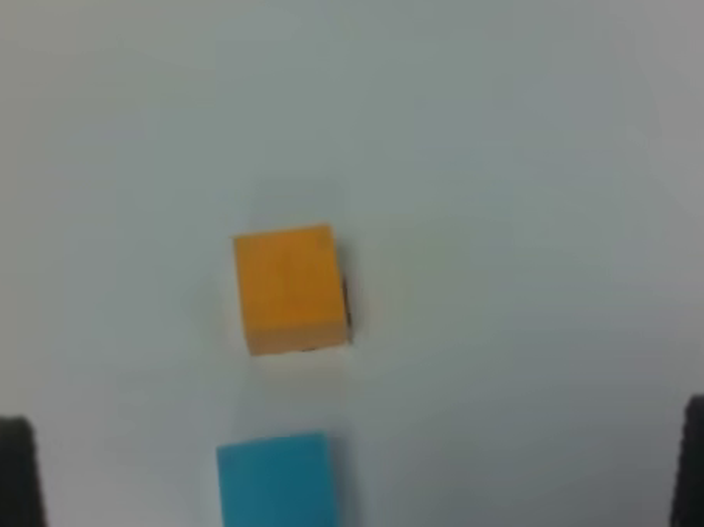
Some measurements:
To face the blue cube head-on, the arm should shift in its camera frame down.
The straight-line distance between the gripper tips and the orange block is 0.242 m.
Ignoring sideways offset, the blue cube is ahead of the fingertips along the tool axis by 0.175 m.
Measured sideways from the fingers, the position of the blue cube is 0.017 m to the left.
